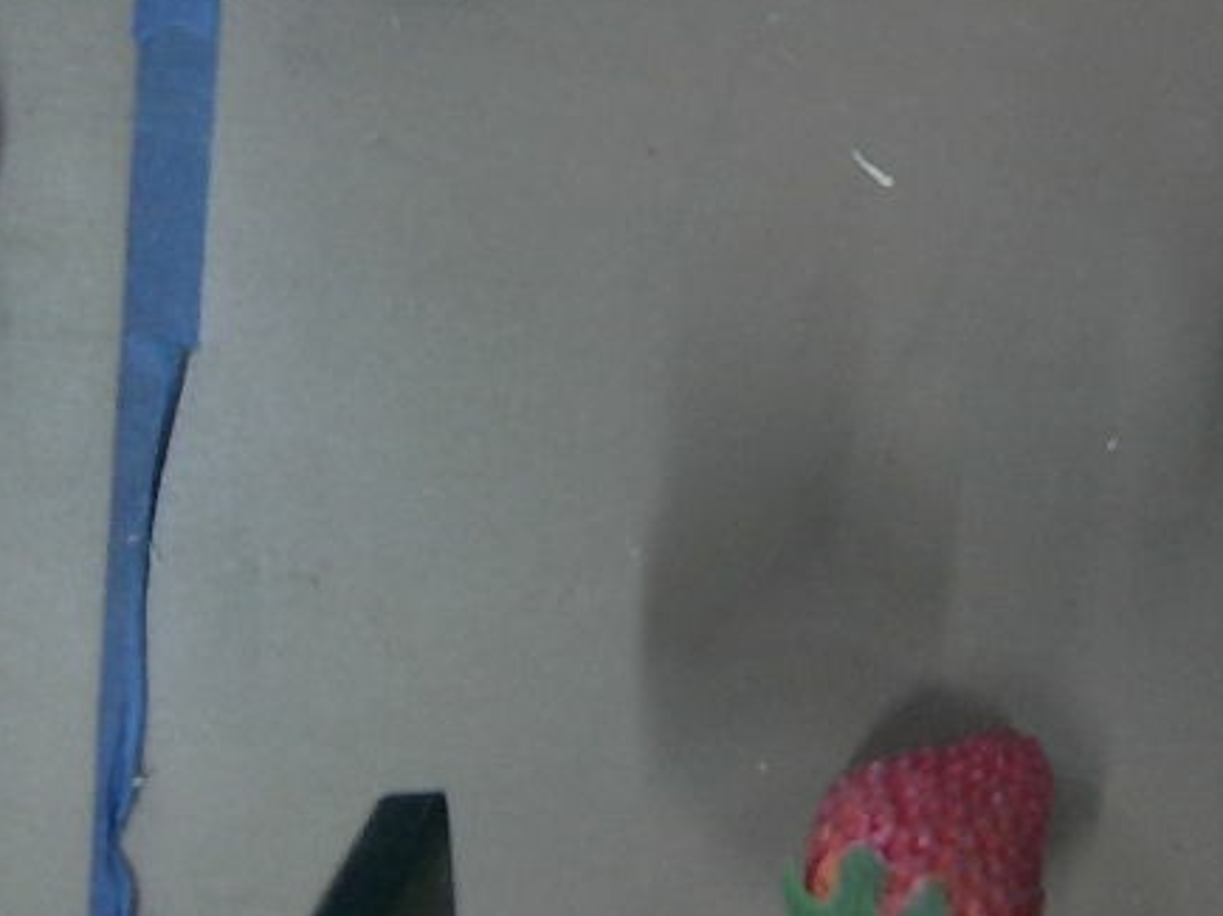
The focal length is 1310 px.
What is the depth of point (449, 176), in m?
0.167
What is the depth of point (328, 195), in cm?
16.7
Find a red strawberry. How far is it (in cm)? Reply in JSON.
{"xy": [917, 897], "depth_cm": 15.6}
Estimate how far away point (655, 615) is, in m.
0.178
